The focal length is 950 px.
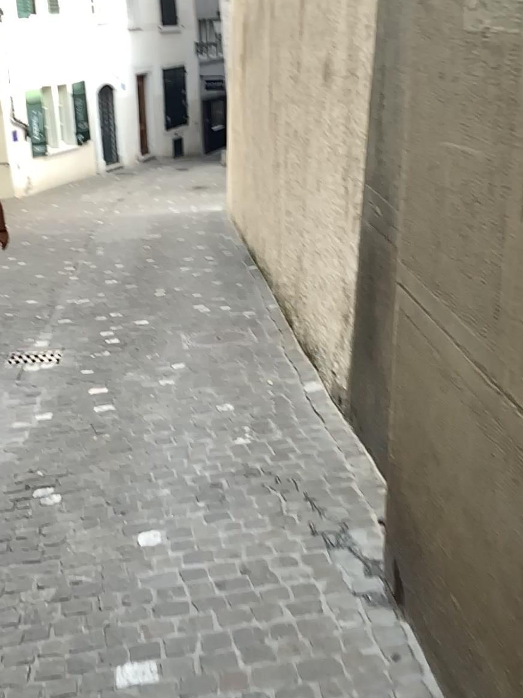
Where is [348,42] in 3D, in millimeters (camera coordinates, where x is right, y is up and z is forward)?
(387, 1365, 4233)

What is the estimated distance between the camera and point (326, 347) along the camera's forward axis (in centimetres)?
486

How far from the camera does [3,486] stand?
13.1 ft

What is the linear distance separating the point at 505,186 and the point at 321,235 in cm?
308

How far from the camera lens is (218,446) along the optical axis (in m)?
4.26

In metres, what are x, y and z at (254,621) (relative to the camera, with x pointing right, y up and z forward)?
(-0.02, -0.79, 2.77)

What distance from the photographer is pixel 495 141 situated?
1842 millimetres

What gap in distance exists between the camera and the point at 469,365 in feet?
6.82

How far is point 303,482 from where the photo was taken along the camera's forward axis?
12.4ft

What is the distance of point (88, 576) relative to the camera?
313 centimetres

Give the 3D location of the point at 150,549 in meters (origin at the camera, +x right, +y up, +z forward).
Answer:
(-0.38, -0.69, 3.29)

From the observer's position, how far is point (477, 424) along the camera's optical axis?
2.03 meters

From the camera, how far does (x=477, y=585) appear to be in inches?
81.6
